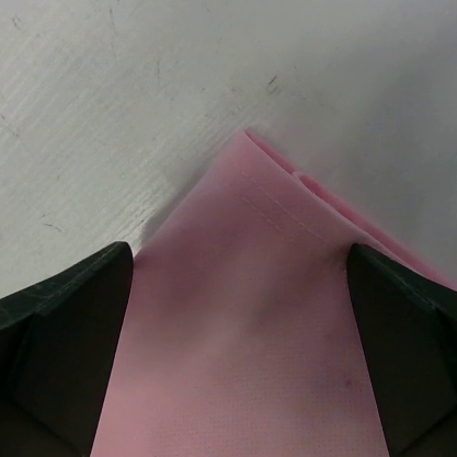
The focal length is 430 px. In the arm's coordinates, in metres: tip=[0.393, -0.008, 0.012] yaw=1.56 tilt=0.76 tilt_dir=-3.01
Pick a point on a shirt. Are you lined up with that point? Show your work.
Shirt: pixel (242, 305)
Where the gripper would land if it went straight down: (232, 244)
Error right in the image ≈ 0.003 m
Error up in the image ≈ -0.022 m
Image right, in the arm's axes = (cos(yaw), sin(yaw)) = (cos(1.56), sin(1.56)) = (0.011, 1.000)
Image up, in the arm's axes = (-sin(yaw), cos(yaw)) = (-1.000, 0.011)
Move = error right * image right + error up * image up = 0.003 * (0.011, 1.000) + (-0.022) * (-1.000, 0.011) = (0.022, 0.003) m
Target = tip + move = (0.393, -0.008) + (0.022, 0.003) = (0.415, -0.005) m
Length of the move = sqrt(0.022^2 + 0.003^2) = 0.022 m
Lined up (within 0.02 m)? 0.022 >= 0.02, so no
